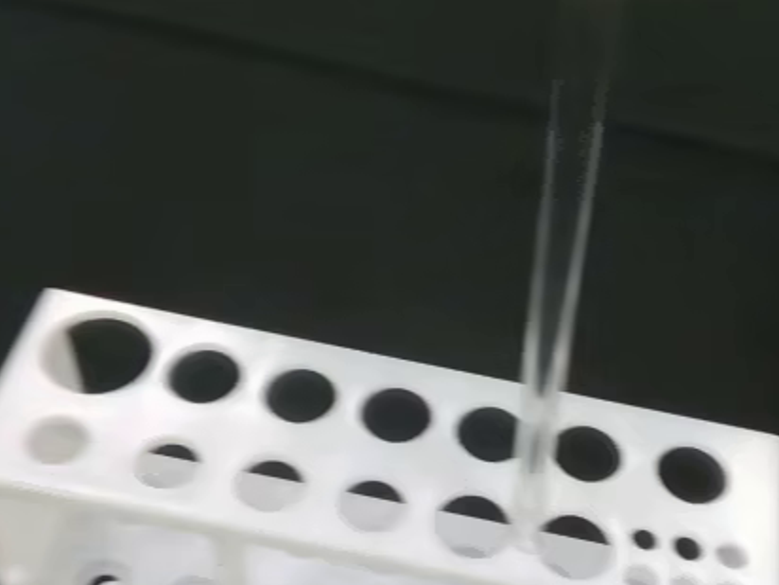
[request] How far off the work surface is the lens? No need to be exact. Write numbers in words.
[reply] Three hundred fifty-eight millimetres.
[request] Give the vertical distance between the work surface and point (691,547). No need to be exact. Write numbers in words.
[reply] Eighty-two millimetres.
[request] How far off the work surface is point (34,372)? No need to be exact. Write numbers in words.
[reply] Eighty-seven millimetres.
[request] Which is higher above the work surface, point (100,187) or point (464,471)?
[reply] Point (464,471).
